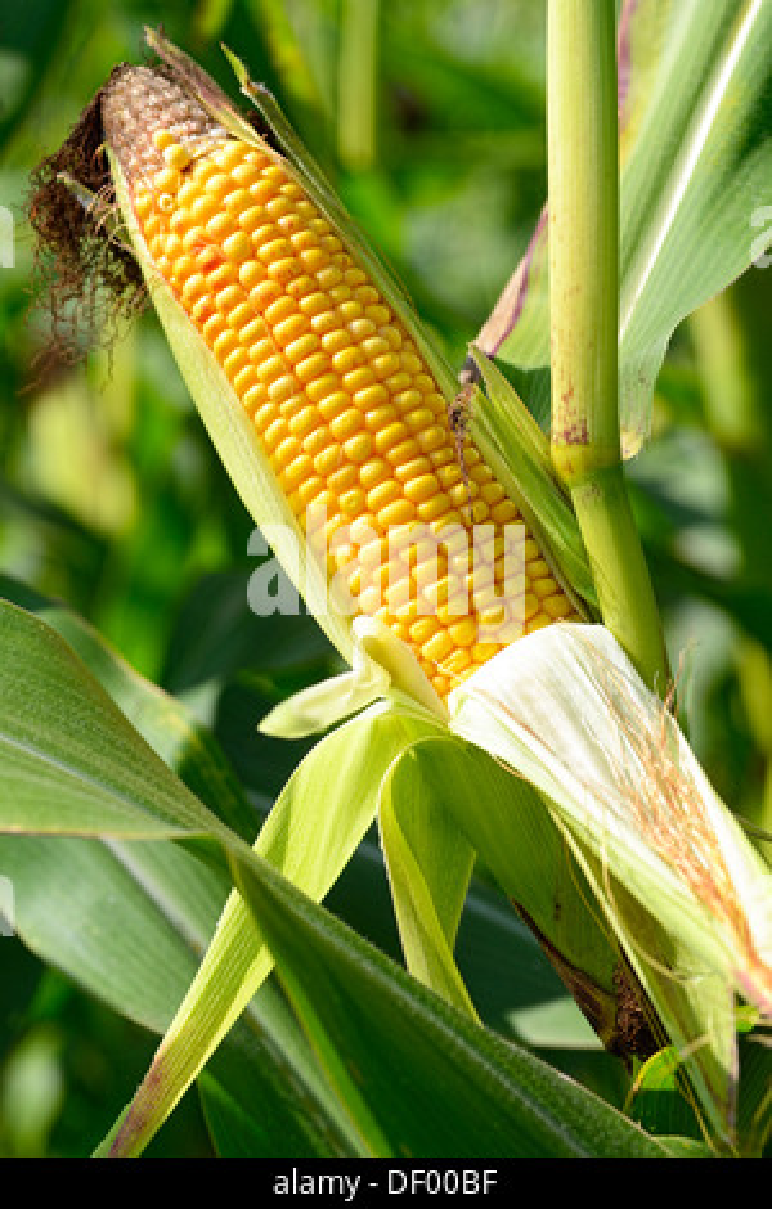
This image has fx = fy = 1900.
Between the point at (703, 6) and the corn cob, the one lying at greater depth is the point at (703, 6).
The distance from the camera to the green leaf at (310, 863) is 467 mm.
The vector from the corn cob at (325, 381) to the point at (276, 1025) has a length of 171 mm.
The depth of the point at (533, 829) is 465 mm.
